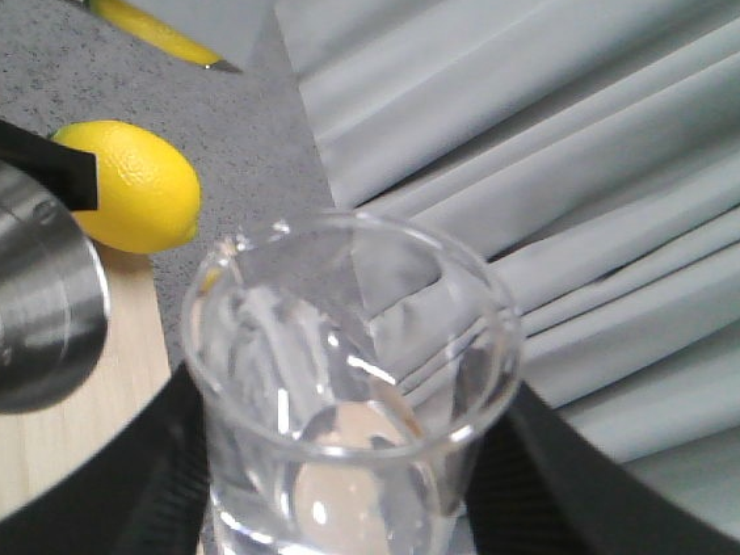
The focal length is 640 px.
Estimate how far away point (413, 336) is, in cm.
11.7
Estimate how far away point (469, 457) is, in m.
0.096
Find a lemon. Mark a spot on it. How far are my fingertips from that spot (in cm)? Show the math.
Where the fingertips would meet: at (351, 400), depth ≈ 11.7 cm
Lemon: at (148, 184), depth ≈ 33.7 cm
Ahead = object depth - fingertip depth = 33.7 - 11.7 = 22.0 cm
Right of the fingertips ≈ -10.5 cm
Down from the fingertips ≈ -5.4 cm
Distance = sqrt(ahead^2 + right^2 + down^2) = sqrt(22.0^2 + (-10.5)^2 + (-5.4)^2) = 25.0 cm
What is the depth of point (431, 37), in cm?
75.9
